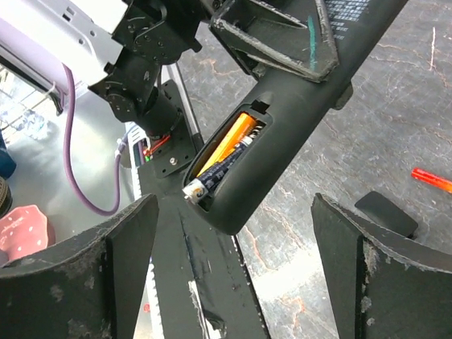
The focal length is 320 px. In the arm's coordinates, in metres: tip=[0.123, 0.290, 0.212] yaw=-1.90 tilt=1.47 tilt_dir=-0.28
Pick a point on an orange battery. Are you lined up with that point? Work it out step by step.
Orange battery: at (419, 174)
Where the gripper would land, going straight down: (233, 201)
Gap right in the picture ≈ 0.110 m
Gap up in the picture ≈ 0.088 m
Picture right, in the arm's axes = (cos(yaw), sin(yaw)) = (cos(-1.90), sin(-1.90)) = (-0.323, -0.946)
Picture up, in the arm's axes = (-sin(yaw), cos(yaw)) = (0.946, -0.323)
Move = gap right × picture right + gap up × picture up = 0.110 × (-0.323, -0.946) + 0.088 × (0.946, -0.323) = (0.048, -0.132) m
New position = tip + move = (0.123, 0.290) + (0.048, -0.132) = (0.171, 0.158) m
Distance to move = √(0.048² + (-0.132)²) = 0.140 m
Lined up (within 0.02 m)? 0.140 ≥ 0.02, so no
